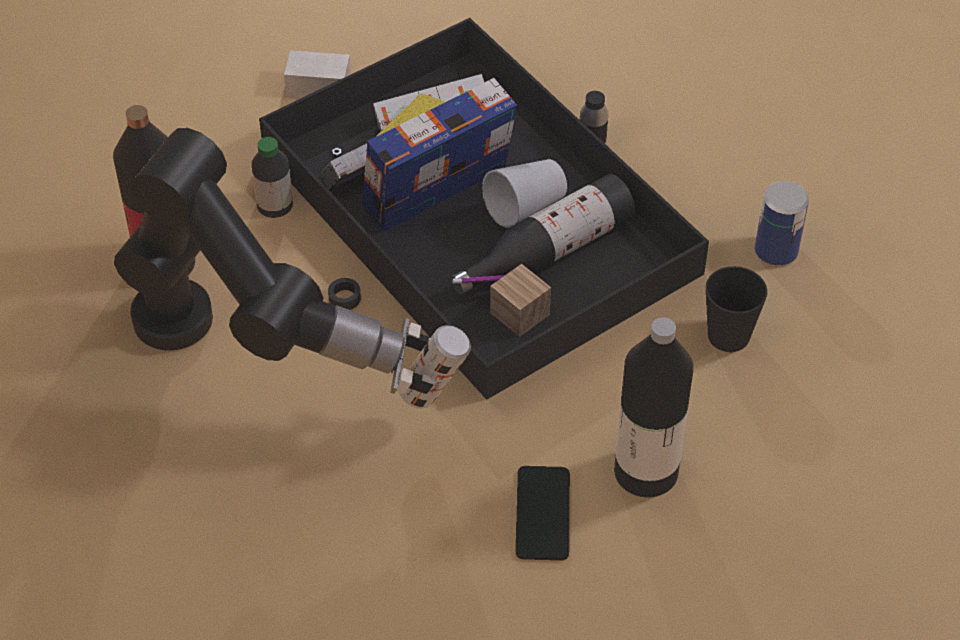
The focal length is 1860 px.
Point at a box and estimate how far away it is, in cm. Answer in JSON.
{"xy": [437, 154], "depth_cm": 273.6}
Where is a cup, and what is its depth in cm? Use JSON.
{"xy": [733, 306], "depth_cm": 269.2}
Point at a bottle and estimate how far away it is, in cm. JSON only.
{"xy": [653, 412], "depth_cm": 237.0}
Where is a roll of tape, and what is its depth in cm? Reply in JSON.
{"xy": [341, 286], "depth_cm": 274.3}
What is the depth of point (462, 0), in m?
3.16
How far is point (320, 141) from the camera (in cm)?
294.3
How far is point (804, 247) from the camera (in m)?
2.81
